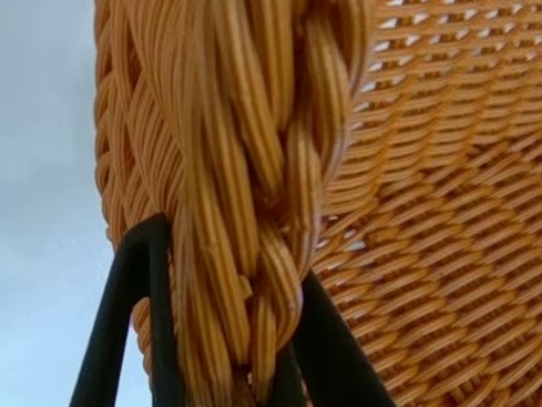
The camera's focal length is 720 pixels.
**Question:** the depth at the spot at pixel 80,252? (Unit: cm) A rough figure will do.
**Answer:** around 40 centimeters

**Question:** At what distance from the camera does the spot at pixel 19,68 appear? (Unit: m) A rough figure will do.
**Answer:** around 0.34 meters

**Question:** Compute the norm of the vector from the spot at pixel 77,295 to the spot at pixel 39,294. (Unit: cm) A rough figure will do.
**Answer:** around 3 centimeters

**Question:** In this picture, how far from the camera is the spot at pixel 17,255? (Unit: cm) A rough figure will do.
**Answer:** around 37 centimeters

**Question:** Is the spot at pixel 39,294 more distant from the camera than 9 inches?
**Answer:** yes

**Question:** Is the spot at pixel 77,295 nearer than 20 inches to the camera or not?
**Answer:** yes

